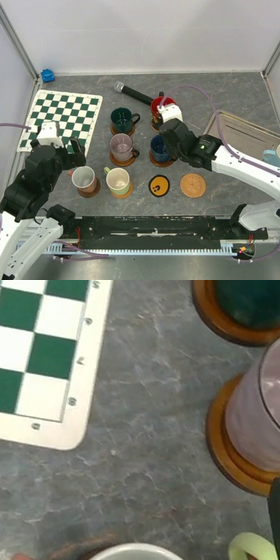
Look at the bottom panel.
Q1. Compute the depth of the point at (32, 341) in camera coordinates.
A1. 15.9 in.

Q2. Give the depth of the point at (141, 516) relative to the camera.
A2. 14.7 in.

Q3. From this vantage point, how far off is the point at (49, 351)?
A3. 15.9 in.

